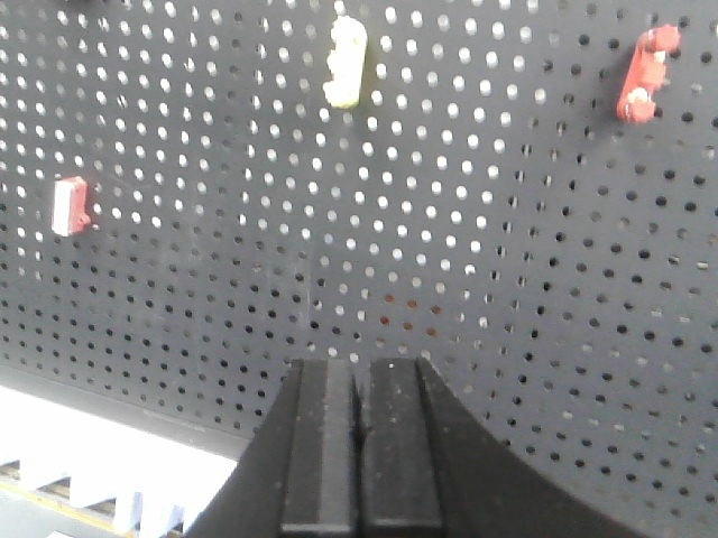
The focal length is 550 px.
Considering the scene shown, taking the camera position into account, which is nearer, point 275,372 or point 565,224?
point 565,224

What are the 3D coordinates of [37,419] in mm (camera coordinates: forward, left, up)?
(461, 263, -138)

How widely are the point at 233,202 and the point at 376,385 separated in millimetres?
306

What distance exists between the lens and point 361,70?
335 millimetres

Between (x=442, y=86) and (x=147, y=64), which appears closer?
(x=442, y=86)

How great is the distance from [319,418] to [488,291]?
11.22 inches

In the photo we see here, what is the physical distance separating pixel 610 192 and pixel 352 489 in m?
0.304

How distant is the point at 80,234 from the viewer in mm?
424

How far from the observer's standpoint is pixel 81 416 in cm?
46.4

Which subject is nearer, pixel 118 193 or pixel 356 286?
pixel 356 286

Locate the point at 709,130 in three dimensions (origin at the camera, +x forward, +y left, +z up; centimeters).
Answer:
(31.3, -19.6, 6.8)

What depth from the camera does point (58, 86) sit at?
40.0 cm

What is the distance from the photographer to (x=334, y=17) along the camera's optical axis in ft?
1.132

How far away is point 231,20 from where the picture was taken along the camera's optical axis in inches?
14.20

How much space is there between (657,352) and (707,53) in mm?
176

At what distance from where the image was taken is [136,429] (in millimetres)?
457

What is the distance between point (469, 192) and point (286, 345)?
171 millimetres

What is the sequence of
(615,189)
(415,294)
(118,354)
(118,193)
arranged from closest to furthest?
(615,189) < (415,294) < (118,193) < (118,354)

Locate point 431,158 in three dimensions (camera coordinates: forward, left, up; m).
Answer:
(0.350, -0.046, 0.059)

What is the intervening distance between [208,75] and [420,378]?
323mm

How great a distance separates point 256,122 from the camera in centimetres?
37.1

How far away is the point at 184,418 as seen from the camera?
0.443m

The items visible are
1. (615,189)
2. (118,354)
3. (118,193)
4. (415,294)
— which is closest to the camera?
(615,189)
